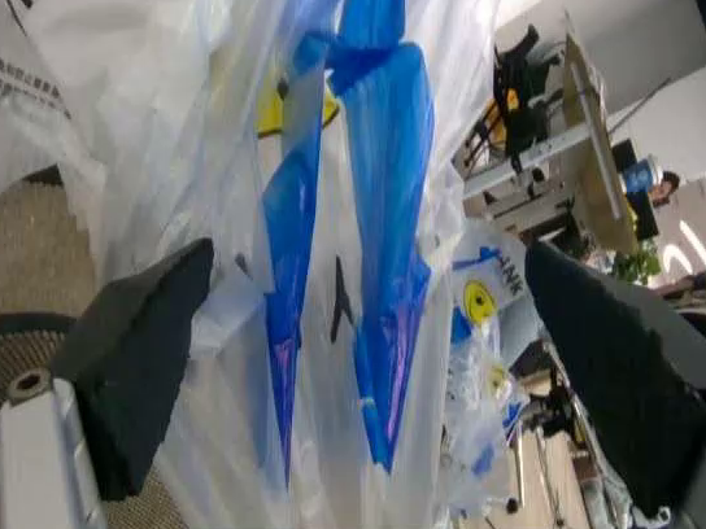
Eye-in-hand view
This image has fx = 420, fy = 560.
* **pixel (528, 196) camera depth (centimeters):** 267
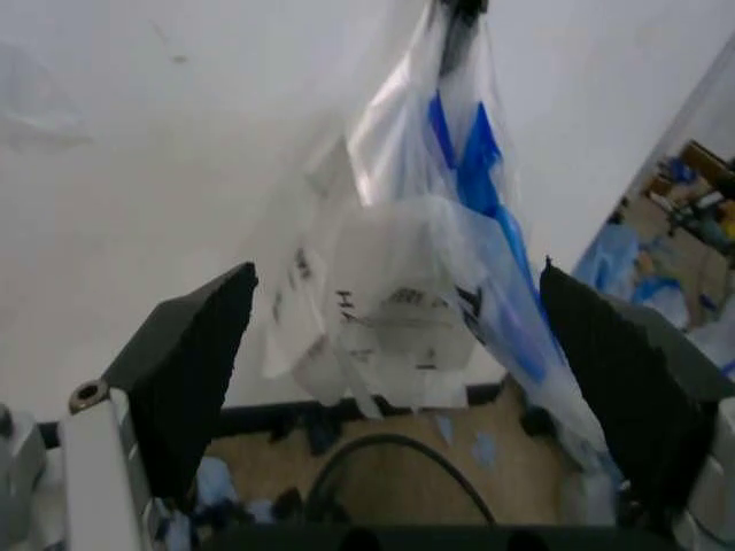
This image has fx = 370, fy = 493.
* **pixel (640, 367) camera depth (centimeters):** 8
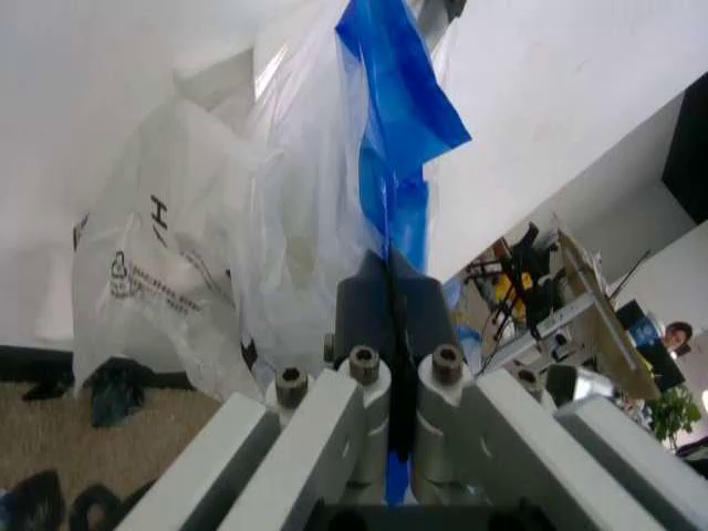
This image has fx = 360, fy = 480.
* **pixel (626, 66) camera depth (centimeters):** 49
